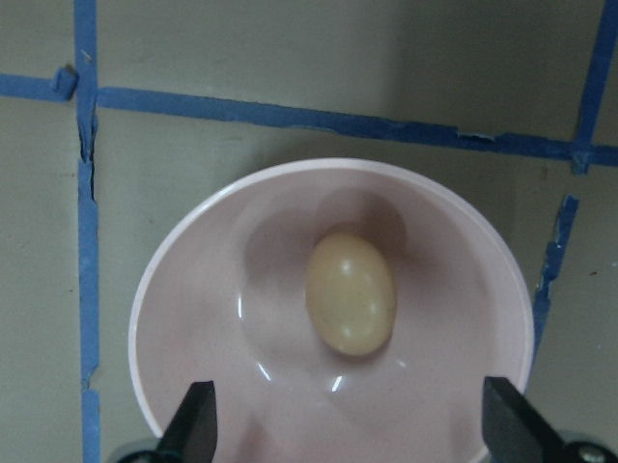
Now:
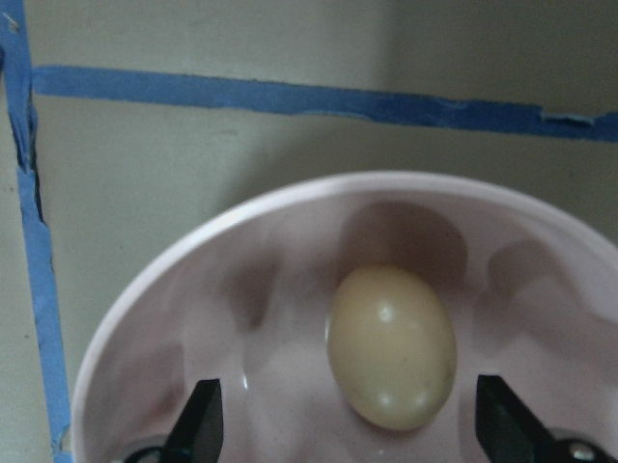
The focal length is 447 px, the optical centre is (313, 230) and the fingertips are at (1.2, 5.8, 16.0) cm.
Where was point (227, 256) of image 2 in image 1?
[236, 218]
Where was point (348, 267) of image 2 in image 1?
[321, 236]
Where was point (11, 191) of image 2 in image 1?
[72, 176]
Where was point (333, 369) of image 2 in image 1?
[309, 310]
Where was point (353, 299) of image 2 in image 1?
[324, 255]
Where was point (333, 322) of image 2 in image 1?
[309, 273]
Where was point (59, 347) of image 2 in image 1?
[95, 300]
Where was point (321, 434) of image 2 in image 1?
[295, 360]
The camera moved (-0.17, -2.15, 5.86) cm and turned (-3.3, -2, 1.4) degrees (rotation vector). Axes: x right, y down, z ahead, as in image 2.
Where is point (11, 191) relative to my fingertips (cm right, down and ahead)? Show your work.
Same point in image 1: (72, 176)
Lens distortion: small
Corrected for the turn = (72, 176) rotated by (3.3, 2, -1.4) degrees = (88, 157)
Disparity in x = 88 - 11 = 77 px
Pixels from centre = 88 - 313 = -225 px
Depth = (focal length * move right - pixels from centre * move ahead) / disparity = (447 * (-0.17) - (-225) * 5.86) / 77 = (-75.99 - (-1318.5)) / 77 = 1242.51 / 77 = 16.1 cm
Right of the camera = (x - centre x) * depth / focal length = (11 - 313) * 16.1 / 447 = -10.9 cm
Down from the camera = (y - centre y) * depth / focal length = (191 - 230) * 16.1 / 447 = -1.4 cm
Offset = (right, down, depth) - fingertips = (-10.9, -1.4, 16.1) - (1.2, 5.8, 16.0) = (-12.1, -7.2, 0.1) cm
If I closed now, would that point be between the fingertips? no
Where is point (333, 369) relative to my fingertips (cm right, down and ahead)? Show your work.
Same point in image 1: (309, 310)
Lens distortion: small
Corrected for the turn = (309, 310) rotated by (3.3, 2, -1.4) degrees = (326, 284)
Disparity in y = 284 - 369 = -85 px
Pixels from centre = 284 - 230 = 54 px
Depth = (focal length * move down - pixels from centre * move ahead) / disparity = (447 * (-2.15) - 54 * 5.86) / (-85) = (-961.05 - 316.44) / (-85) = -1277.49 / (-85) = 15.0 cm
Right of the camera = (x - centre x) * depth / focal length = (333 - 313) * 15.0 / 447 = 0.7 cm
Down from the camera = (y - centre y) * depth / focal length = (369 - 230) * 15.0 / 447 = 4.7 cm
Offset = (right, down, depth) - fingertips = (0.7, 4.7, 15.0) - (1.2, 5.8, 16.0) = (-0.5, -1.1, -1.0) cm
If I closed now, would that point be between the fingertips? maybe
